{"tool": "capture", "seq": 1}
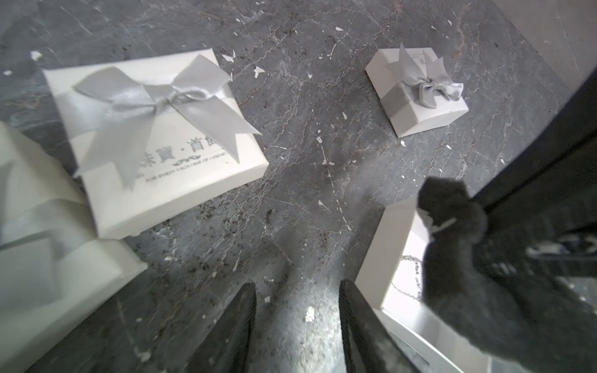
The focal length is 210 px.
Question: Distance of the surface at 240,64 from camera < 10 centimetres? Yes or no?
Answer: No.

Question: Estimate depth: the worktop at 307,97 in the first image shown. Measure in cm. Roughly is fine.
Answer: Somewhere near 18 centimetres.

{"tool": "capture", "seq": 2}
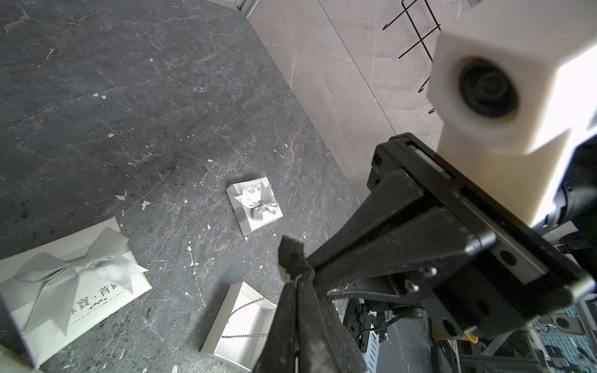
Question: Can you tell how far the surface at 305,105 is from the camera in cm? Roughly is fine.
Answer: 71 centimetres from the camera.

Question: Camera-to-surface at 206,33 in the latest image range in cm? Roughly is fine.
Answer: Roughly 46 centimetres from the viewpoint.

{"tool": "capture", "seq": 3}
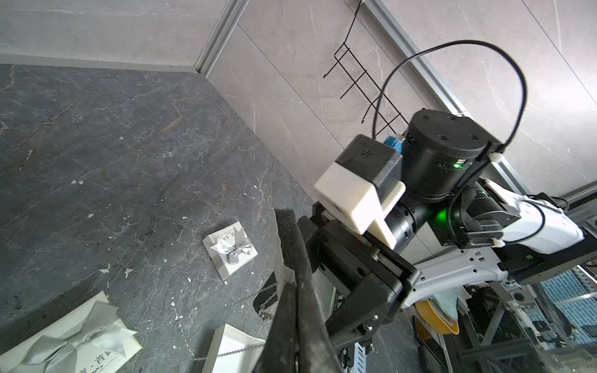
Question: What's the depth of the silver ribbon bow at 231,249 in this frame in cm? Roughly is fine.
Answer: It's 37 centimetres away.

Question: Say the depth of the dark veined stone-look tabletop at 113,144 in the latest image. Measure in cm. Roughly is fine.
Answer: Depth: 36 centimetres.

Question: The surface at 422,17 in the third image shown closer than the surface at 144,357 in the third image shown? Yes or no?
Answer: No.

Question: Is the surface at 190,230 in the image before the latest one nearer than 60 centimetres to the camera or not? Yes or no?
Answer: Yes.

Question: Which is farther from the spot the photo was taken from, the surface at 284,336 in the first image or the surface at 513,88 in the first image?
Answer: The surface at 513,88 in the first image, I'd say.

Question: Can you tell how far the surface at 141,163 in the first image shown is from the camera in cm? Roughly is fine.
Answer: 9 centimetres.

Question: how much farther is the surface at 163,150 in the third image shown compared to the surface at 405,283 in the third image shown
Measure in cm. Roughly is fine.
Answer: Close to 28 centimetres.

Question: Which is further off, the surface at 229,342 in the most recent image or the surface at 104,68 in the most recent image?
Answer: It's the surface at 104,68 in the most recent image.

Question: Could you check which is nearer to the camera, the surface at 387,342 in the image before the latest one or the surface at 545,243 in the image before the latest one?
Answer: The surface at 545,243 in the image before the latest one is nearer.

